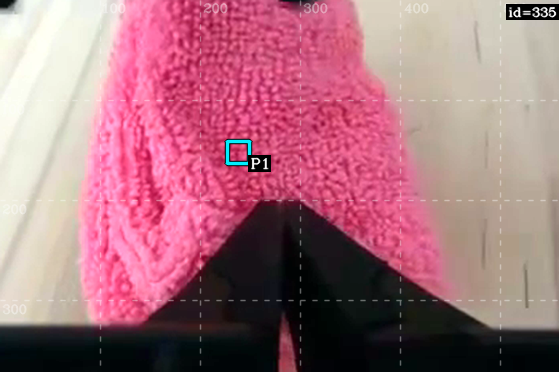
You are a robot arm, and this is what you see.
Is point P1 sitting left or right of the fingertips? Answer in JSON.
{"result": "left"}
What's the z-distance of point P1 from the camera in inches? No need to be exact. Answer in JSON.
{"result_in": 5}
